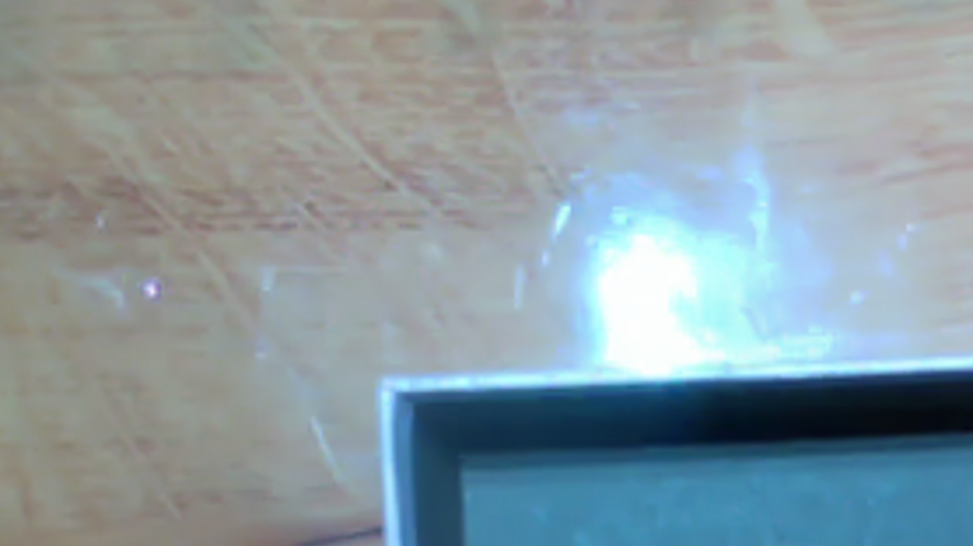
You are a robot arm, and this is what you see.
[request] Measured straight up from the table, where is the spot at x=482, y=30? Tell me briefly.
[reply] Its height is 0.0 inches.
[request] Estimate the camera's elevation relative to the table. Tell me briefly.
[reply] It's 12.2 inches up.
